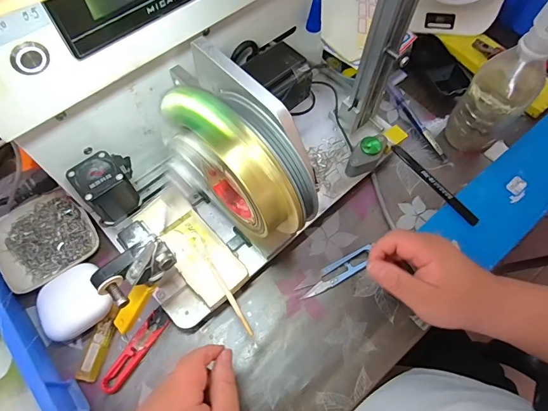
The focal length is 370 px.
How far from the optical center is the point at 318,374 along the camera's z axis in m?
0.374

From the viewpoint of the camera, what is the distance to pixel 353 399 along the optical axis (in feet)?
1.178

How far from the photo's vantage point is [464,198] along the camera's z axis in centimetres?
42.5

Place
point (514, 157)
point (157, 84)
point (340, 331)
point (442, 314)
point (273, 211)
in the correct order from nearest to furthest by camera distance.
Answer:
1. point (273, 211)
2. point (442, 314)
3. point (157, 84)
4. point (340, 331)
5. point (514, 157)

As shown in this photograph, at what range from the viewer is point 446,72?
52.2cm

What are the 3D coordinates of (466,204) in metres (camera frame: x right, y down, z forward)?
(0.220, -0.001, 0.422)

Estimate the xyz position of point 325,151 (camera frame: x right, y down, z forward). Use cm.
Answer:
(6.3, -6.7, 45.8)

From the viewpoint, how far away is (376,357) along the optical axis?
37.7 cm

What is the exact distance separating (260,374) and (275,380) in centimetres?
1.6

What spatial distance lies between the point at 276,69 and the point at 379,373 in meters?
0.326

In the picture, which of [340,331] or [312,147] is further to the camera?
[312,147]

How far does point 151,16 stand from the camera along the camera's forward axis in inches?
9.86

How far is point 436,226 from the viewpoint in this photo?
1.394 ft

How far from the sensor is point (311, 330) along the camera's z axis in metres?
0.390

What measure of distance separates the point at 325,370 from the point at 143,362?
183 millimetres

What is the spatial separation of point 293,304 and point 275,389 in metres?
0.084

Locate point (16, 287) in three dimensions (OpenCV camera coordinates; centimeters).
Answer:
(-27.0, 8.6, 38.6)

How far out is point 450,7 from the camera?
540 millimetres

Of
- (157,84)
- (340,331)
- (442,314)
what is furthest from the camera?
(340,331)

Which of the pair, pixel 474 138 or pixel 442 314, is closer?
pixel 442 314

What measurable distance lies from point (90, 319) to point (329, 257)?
26.0 centimetres

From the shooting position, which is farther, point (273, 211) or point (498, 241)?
point (498, 241)

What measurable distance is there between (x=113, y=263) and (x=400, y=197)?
0.333 meters
